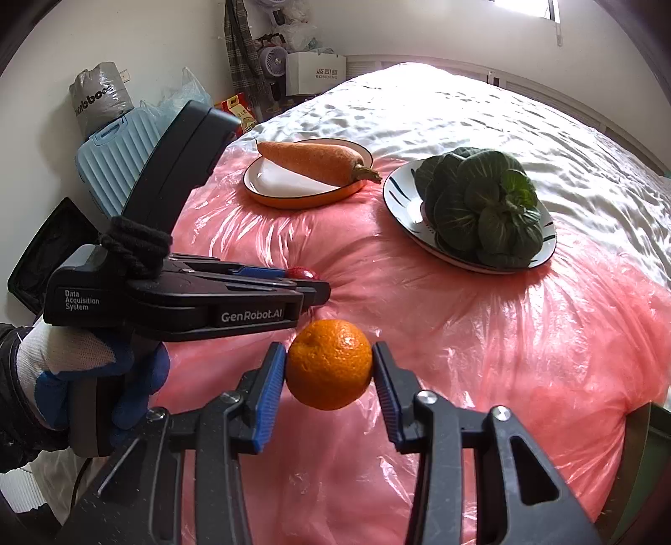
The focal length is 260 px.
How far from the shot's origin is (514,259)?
0.535 feet

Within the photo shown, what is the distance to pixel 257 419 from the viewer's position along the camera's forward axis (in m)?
0.070

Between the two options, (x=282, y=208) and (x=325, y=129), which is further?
(x=325, y=129)

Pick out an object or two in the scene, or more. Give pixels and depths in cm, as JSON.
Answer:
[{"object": "pink plastic sheet", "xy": [461, 336], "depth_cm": 15.3}, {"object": "white box", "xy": [315, 73], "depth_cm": 136.2}]

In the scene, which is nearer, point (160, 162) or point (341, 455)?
point (160, 162)

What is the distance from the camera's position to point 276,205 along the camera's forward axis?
0.276m

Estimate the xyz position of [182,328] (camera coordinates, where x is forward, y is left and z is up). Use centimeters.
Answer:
(8.3, 5.3, -1.7)

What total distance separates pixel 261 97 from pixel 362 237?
5.905ft

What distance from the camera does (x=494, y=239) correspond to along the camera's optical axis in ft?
0.543

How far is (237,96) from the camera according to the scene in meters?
1.264

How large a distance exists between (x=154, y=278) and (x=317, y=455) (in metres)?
0.117

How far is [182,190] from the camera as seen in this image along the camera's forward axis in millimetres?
87

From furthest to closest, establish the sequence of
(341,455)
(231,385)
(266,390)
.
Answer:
(231,385)
(341,455)
(266,390)

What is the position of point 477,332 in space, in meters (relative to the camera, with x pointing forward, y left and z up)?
(0.151, -0.101, -0.035)

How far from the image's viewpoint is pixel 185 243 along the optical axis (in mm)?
249

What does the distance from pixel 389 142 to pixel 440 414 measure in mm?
383

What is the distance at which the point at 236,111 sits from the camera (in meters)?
1.276

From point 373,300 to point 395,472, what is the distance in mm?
119
